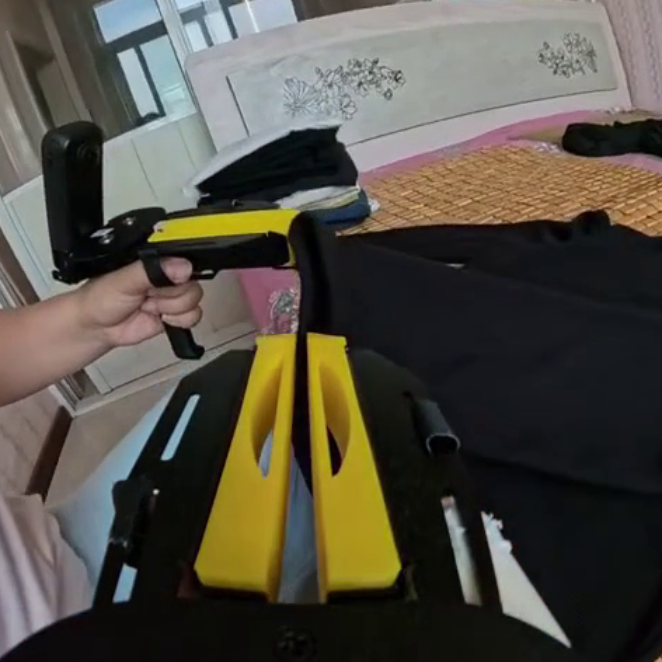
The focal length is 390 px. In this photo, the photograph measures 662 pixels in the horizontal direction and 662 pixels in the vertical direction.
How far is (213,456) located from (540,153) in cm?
123.6

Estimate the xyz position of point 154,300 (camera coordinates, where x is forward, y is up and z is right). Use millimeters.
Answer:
(268, 22, -128)

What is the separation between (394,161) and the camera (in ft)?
4.039

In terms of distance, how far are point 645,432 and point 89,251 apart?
0.451m

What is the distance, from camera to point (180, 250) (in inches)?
8.99

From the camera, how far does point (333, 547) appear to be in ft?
0.199

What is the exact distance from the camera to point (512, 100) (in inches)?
49.68

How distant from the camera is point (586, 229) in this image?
534 millimetres

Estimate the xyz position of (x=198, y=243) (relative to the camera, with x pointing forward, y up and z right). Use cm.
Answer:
(22.6, 5.4, -8.0)

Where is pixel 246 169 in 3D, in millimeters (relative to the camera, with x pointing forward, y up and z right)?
(731, 322, -165)

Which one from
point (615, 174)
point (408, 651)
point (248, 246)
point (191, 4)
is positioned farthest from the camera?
point (191, 4)

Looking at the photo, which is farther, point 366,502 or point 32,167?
point 32,167

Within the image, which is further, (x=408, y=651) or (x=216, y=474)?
(x=216, y=474)

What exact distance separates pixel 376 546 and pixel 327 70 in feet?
4.345

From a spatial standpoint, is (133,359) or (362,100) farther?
(133,359)

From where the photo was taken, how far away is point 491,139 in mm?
1223

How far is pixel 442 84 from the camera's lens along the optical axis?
118.2cm

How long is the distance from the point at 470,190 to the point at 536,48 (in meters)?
0.999

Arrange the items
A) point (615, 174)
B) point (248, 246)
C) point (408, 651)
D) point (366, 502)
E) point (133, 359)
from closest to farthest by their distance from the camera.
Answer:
point (408, 651), point (366, 502), point (248, 246), point (615, 174), point (133, 359)

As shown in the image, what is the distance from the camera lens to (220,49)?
98.6cm

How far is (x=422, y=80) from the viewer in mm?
1161

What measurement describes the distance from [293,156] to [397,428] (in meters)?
0.740

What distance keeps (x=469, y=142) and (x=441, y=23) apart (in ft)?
1.451
